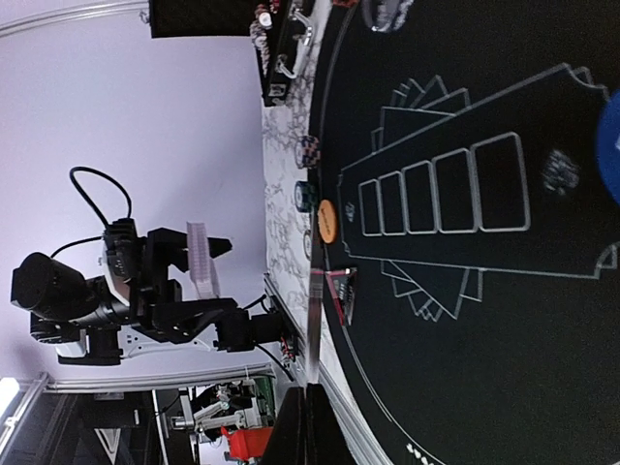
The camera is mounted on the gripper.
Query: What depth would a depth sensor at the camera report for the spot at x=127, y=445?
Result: About 3334 mm
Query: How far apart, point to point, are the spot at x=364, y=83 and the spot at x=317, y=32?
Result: About 154 mm
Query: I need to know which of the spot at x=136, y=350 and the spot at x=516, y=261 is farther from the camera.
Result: The spot at x=136, y=350
